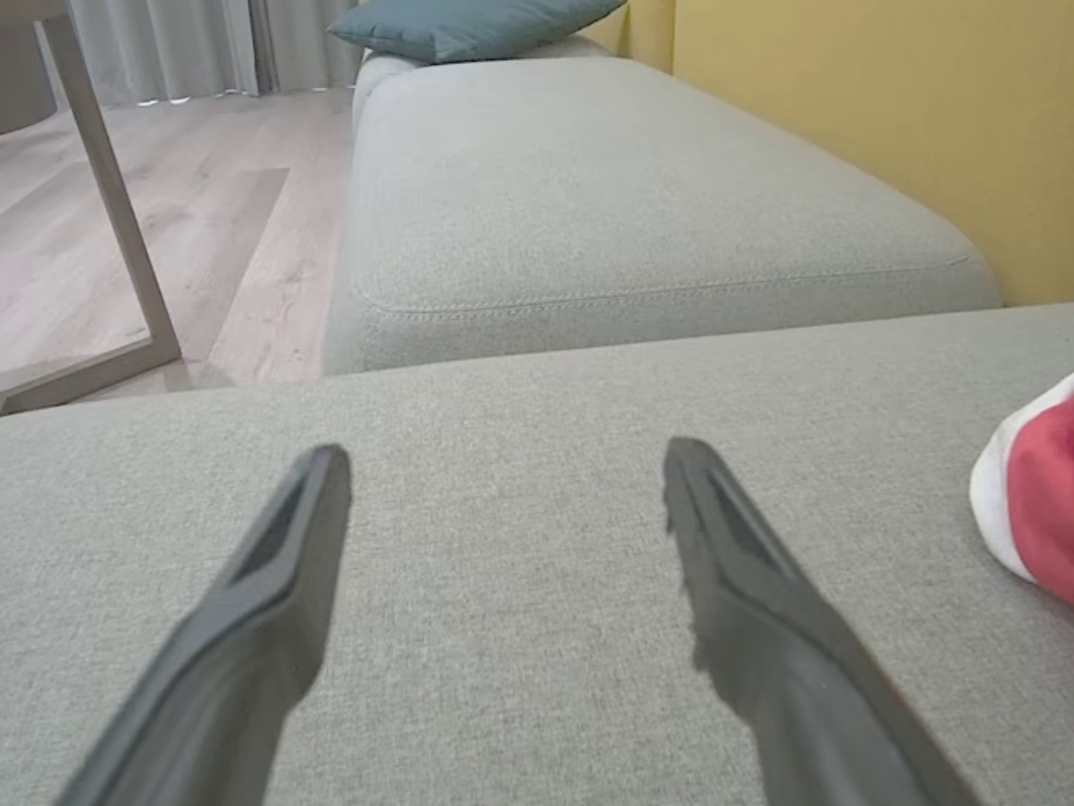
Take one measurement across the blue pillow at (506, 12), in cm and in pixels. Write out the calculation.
Actual span ~ 65.2 cm
Opposite edges: (330, 27), (623, 3)
Apparent span = sqrt((623 - 330)**2 + (27 - 3)**2) = 294 px
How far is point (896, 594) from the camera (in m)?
0.26
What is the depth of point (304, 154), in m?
2.49
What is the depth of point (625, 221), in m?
0.68
